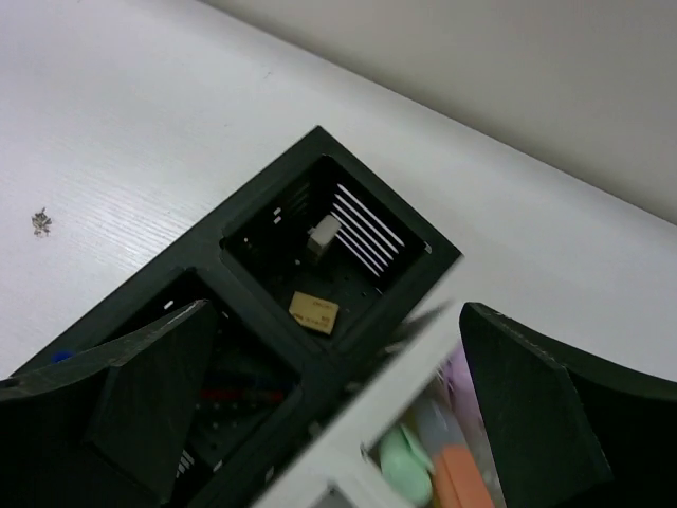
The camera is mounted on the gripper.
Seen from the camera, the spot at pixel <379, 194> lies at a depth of 22.3 centimeters.
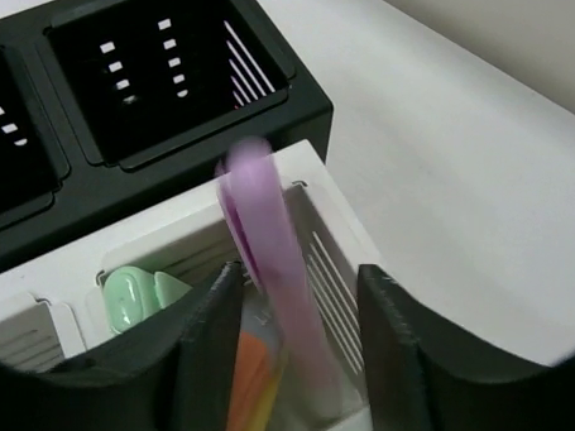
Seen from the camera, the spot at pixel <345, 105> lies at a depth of 35.0 centimeters.
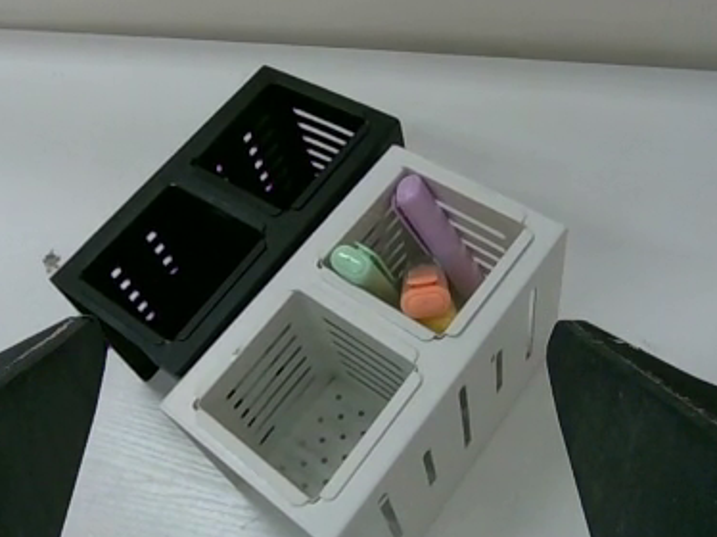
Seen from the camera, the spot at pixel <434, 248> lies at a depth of 40.5 centimeters.
